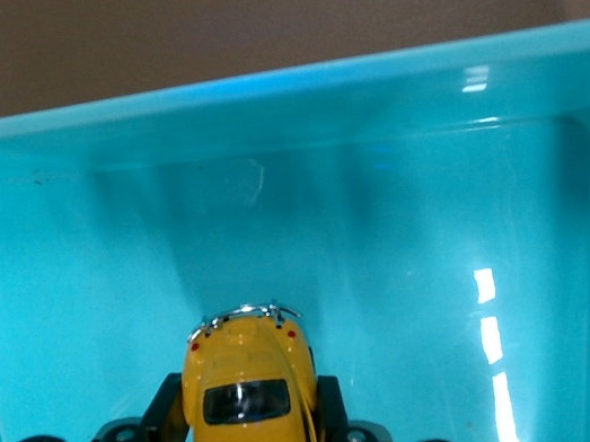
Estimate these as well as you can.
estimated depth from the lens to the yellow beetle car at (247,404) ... 5.0 inches
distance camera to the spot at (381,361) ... 7.4 inches
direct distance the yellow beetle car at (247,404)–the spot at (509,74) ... 4.2 inches
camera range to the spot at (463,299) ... 6.9 inches
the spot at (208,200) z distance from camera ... 7.5 inches
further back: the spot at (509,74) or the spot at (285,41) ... the spot at (285,41)
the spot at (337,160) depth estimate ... 7.0 inches
